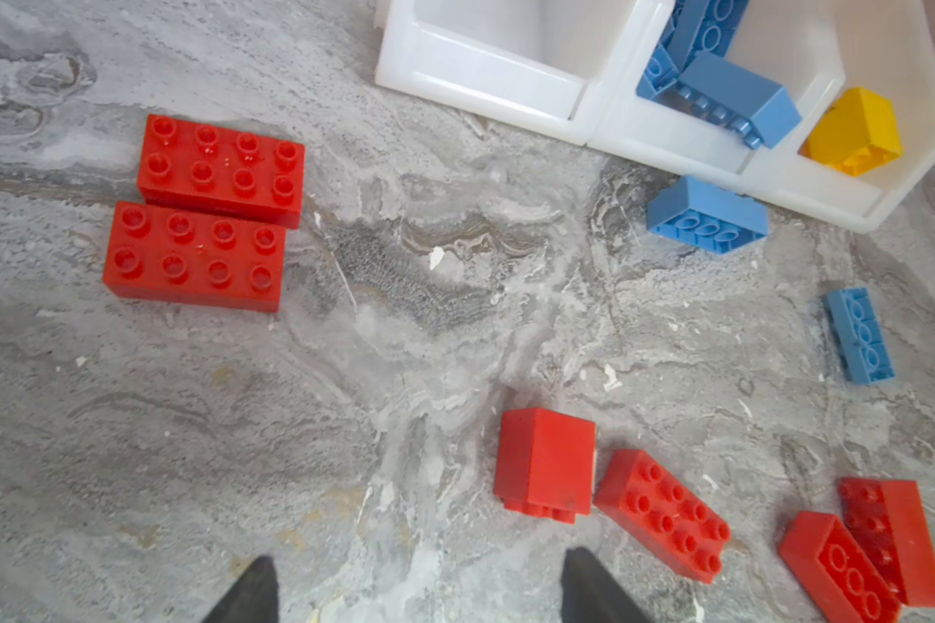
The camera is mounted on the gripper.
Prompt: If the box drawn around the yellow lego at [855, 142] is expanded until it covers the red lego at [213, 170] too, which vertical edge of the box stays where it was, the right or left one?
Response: right

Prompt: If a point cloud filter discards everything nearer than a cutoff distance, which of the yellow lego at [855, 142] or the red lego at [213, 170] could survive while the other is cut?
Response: the yellow lego

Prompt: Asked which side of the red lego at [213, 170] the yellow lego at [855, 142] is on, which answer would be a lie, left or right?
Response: left

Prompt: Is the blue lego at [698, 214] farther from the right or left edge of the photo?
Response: left

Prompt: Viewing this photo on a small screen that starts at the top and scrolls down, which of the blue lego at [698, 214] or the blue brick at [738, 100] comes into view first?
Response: the blue brick

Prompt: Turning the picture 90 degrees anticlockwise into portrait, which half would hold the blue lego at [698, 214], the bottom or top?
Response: top

